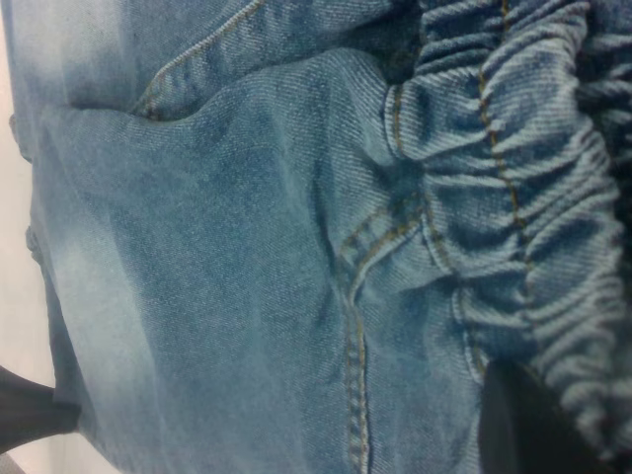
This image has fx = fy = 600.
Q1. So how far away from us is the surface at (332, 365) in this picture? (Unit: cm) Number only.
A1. 19.3

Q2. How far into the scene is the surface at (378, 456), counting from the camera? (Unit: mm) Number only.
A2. 175

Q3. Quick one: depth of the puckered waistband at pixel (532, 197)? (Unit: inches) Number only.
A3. 4.3

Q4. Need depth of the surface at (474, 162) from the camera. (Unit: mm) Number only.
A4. 115

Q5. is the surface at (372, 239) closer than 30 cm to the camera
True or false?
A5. true

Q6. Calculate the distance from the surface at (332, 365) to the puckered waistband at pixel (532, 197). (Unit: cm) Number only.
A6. 10.2

